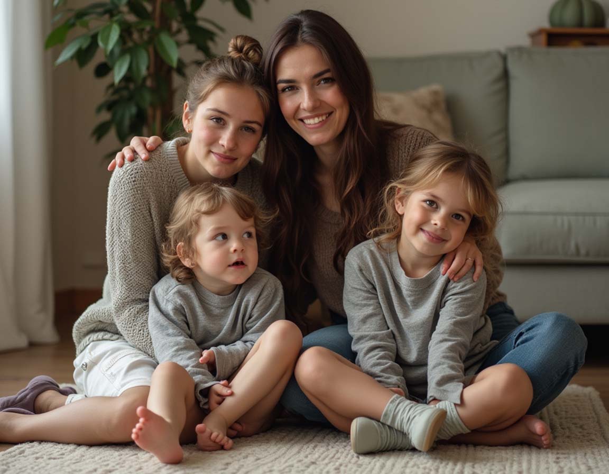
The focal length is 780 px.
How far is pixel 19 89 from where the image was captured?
2.72m

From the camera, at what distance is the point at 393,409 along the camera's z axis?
144 cm

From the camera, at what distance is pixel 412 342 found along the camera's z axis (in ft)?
5.29

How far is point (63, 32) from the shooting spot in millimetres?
2680

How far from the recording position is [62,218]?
3.40m

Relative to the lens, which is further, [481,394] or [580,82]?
[580,82]

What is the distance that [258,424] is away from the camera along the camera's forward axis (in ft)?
5.26

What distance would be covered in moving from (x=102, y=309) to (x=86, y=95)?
193cm

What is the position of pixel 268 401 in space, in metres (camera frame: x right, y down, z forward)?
(-0.07, 0.33, 1.58)

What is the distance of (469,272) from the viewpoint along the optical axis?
163cm

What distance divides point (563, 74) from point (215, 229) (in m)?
1.92

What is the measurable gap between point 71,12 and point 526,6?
1.99 metres

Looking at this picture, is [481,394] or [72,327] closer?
[481,394]

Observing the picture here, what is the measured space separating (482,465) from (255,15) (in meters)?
2.64

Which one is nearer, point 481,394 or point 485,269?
point 481,394

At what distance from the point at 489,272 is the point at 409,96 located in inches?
53.4

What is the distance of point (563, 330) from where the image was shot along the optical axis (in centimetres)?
156

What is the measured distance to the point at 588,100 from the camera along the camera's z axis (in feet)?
9.68

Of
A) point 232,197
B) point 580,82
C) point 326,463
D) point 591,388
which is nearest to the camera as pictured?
point 326,463

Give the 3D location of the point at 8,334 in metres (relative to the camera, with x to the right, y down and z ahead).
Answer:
(-0.99, 0.33, 2.62)

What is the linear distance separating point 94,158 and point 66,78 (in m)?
0.37

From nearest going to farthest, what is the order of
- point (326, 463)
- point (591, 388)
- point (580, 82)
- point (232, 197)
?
point (326, 463), point (232, 197), point (591, 388), point (580, 82)

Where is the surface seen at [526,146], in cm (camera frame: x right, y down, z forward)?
(85, -35, 300)
